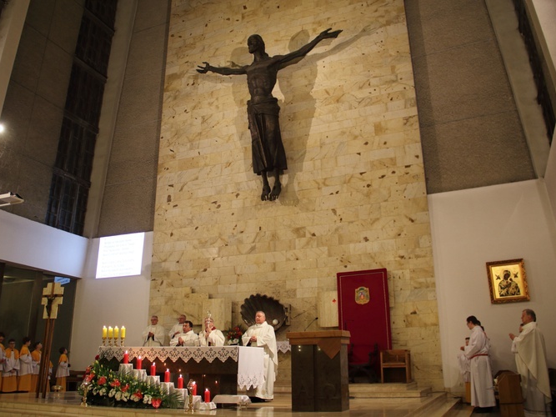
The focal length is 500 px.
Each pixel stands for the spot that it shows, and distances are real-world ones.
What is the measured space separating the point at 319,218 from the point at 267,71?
11.1 feet

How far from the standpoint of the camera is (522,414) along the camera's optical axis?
22.1 feet

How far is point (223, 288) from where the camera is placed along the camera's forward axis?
1077 centimetres

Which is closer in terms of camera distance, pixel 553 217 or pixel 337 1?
pixel 553 217

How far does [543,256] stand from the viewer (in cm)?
863

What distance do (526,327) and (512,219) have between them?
7.86ft

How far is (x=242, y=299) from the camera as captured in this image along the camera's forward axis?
10533 mm

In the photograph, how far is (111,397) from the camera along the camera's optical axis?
596 cm

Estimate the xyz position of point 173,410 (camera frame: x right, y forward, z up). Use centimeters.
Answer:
(-115, 555, -223)

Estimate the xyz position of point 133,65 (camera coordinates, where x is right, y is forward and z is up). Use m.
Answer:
(-3.98, 13.85, 3.95)

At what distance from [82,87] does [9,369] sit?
7.16 meters

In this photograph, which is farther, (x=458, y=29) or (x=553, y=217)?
(x=458, y=29)

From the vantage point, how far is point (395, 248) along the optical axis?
9.65 metres

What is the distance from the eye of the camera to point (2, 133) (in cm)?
1081

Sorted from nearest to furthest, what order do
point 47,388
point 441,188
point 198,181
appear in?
1. point 47,388
2. point 441,188
3. point 198,181

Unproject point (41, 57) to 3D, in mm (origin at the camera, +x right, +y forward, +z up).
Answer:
(-5630, 11876, 3597)

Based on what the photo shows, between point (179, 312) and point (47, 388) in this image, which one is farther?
point (179, 312)

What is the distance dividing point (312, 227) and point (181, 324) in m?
3.26

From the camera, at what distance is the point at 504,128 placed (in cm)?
969

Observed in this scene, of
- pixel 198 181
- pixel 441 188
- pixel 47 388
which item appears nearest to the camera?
pixel 47 388

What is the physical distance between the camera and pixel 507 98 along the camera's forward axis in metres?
9.77

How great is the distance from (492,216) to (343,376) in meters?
5.12

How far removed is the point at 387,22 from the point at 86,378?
9.22 metres
